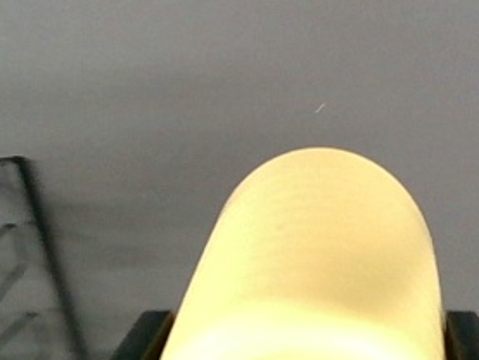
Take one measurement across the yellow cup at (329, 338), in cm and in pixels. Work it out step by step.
Actual size ~ 5.7 cm
Opposite edges: (170, 338), (441, 338)
Apparent size = 441 - 170 = 271 px
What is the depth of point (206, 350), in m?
0.13
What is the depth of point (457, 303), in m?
0.59
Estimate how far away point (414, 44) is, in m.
0.53
